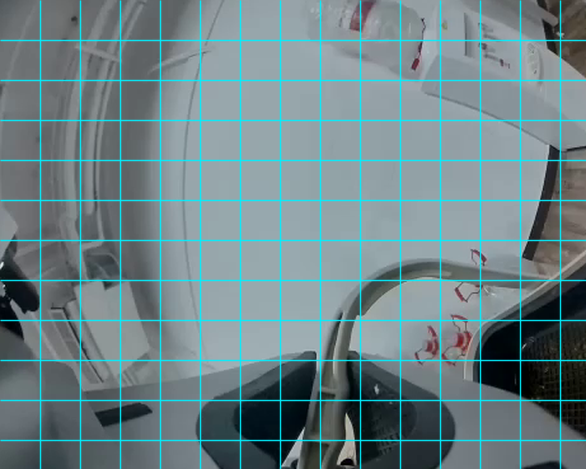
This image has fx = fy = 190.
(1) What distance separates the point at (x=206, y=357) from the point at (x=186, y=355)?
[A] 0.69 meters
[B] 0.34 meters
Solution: B
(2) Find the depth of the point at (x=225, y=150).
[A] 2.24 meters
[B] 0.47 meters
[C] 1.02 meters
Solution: C
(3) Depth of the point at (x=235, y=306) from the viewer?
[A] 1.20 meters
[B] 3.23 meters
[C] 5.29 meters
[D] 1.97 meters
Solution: A
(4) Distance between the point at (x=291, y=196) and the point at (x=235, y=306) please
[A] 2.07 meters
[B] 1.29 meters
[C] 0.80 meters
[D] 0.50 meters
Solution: C
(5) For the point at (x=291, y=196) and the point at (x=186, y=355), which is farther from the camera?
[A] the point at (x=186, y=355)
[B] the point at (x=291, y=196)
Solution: A
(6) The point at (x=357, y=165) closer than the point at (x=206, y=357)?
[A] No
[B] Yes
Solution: B
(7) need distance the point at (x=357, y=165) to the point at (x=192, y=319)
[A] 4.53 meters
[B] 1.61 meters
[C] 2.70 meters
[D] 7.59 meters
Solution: B
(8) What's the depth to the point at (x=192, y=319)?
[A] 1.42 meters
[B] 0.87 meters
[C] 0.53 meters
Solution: A
